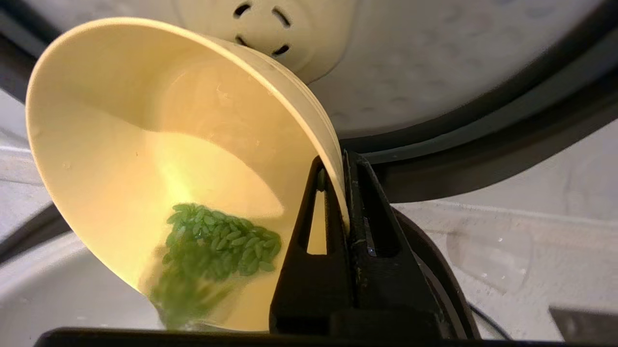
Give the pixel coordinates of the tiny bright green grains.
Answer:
(217, 241)

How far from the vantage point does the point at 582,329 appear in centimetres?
33.6

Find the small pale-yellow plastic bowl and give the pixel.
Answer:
(159,144)

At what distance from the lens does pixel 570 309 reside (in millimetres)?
352
